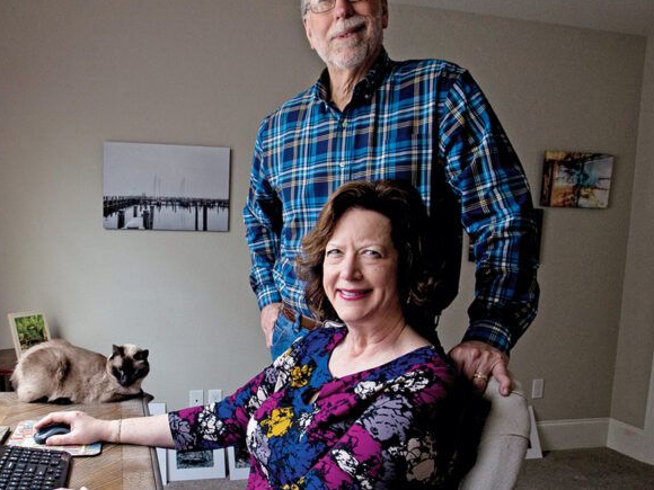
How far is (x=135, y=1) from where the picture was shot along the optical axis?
2.30 metres

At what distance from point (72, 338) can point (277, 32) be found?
2043mm

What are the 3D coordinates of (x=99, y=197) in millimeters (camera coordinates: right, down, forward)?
(-1229, -256, 2280)

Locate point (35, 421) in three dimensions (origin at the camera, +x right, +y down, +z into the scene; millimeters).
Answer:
(-749, 457, 1044)

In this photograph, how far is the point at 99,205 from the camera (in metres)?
2.28

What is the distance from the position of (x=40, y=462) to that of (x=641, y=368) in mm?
3686

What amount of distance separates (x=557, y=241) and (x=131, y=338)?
2771mm

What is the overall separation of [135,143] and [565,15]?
8.71 feet

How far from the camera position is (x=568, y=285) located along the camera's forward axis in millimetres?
3396

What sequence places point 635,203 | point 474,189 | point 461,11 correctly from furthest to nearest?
point 635,203 → point 461,11 → point 474,189

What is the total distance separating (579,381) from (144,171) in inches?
124

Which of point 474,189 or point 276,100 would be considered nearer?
point 474,189

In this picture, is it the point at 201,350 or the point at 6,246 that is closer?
the point at 6,246

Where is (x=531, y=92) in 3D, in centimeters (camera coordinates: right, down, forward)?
(123, -95, 322)

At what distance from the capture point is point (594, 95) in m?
3.38

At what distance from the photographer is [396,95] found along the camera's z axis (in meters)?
1.32

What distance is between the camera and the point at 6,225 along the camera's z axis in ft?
6.90

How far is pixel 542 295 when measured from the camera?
3.34 meters

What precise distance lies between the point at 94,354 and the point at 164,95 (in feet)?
4.88

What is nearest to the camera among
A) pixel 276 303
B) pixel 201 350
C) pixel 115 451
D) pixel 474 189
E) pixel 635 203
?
pixel 115 451

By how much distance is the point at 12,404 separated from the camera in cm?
121

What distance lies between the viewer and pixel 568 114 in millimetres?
3321

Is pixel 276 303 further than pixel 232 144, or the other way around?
pixel 232 144
